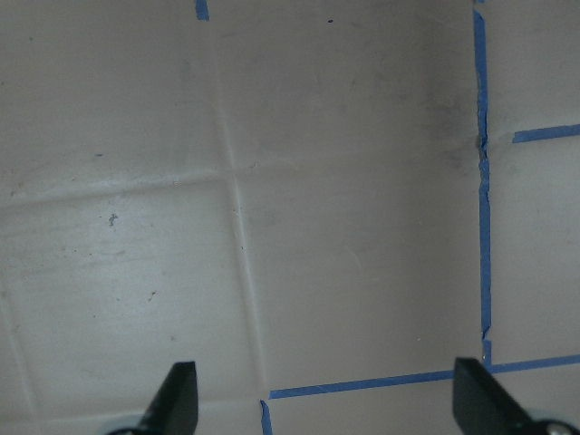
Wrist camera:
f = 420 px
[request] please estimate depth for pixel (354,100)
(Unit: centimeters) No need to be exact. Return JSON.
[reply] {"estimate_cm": 38}
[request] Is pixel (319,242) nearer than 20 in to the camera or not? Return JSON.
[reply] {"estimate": true}
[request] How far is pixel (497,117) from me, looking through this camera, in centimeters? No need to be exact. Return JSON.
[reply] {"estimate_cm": 39}
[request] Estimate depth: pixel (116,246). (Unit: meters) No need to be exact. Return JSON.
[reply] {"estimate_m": 0.41}
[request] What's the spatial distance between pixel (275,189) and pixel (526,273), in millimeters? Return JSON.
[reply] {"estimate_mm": 261}
